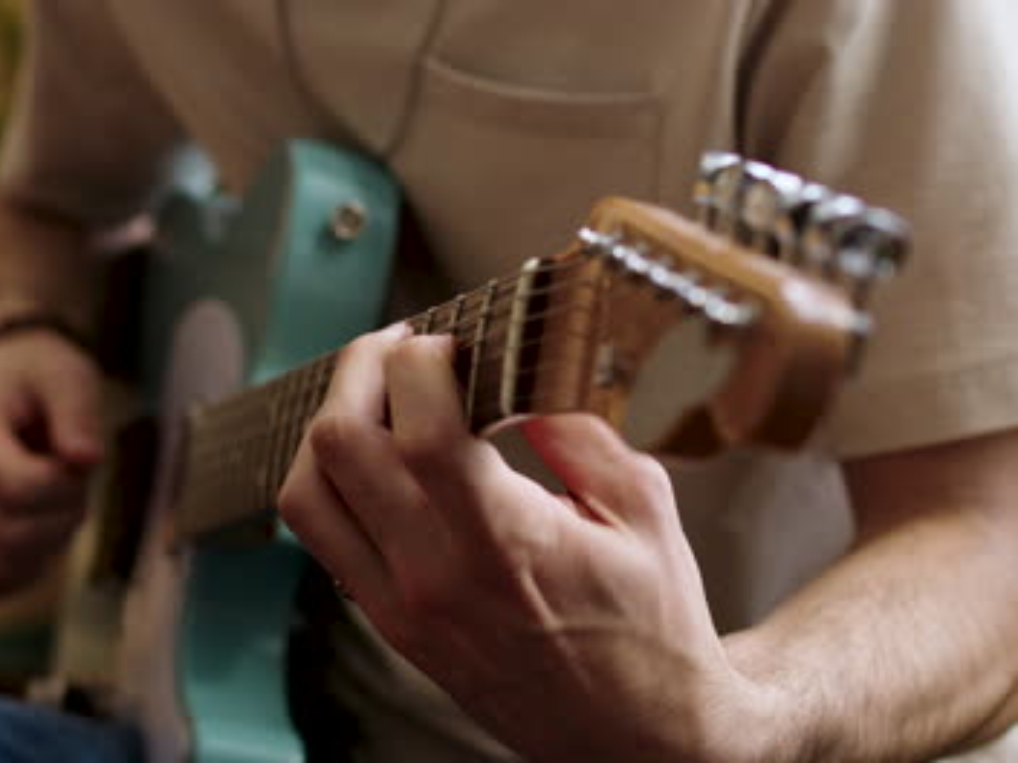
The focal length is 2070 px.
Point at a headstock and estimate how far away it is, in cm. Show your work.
Position in the image: (741, 293)
Opposite edges: (545, 339), (903, 252)
Size in pixels = sqrt((903 - 545)^2 + (339 - 252)^2) = 368 px
Actual size: about 17.3 cm
Depth = focal length * actual size / size in pixels = 2070 * 17.3 / 368 = 97.3 cm
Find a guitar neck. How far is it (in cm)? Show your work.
Position in the image: (487, 368)
Opposite edges: (183, 481), (600, 304)
Size in pixels = sqrt((600 - 183)^2 + (481 - 304)^2) = 453 px
Actual size: about 25.1 cm
Depth = focal length * actual size / size in pixels = 2070 * 25.1 / 453 = 114.7 cm
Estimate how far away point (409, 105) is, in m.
1.633
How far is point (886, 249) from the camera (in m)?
0.950
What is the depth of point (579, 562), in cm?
114.1
